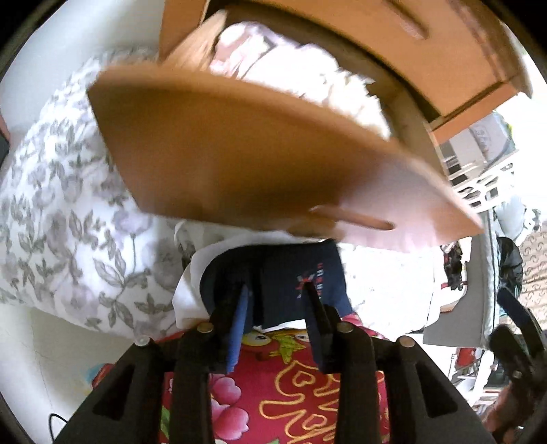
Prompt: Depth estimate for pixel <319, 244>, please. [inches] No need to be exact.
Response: 8 inches

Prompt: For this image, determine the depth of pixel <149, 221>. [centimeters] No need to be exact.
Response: 28 centimeters

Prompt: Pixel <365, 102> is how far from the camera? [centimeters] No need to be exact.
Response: 22 centimeters

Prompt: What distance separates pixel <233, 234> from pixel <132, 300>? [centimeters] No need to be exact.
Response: 19 centimeters

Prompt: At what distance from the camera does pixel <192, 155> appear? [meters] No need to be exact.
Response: 0.09 meters

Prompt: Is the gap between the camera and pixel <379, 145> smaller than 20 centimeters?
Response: Yes

